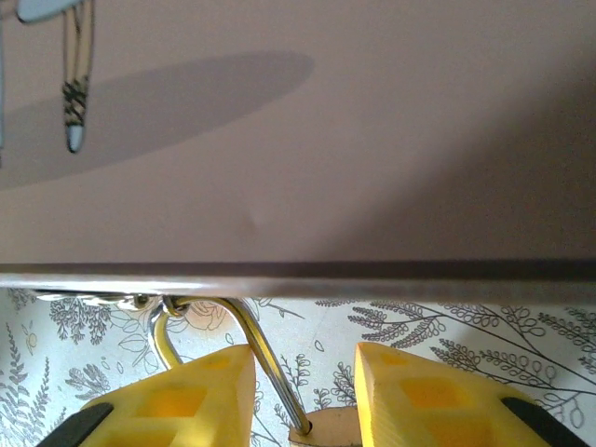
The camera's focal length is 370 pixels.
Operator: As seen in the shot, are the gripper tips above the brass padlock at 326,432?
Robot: yes
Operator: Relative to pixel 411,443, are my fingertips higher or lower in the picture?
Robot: higher
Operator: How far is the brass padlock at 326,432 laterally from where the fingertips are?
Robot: 0.8 cm right
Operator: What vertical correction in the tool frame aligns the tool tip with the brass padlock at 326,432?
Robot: 4.3 cm down
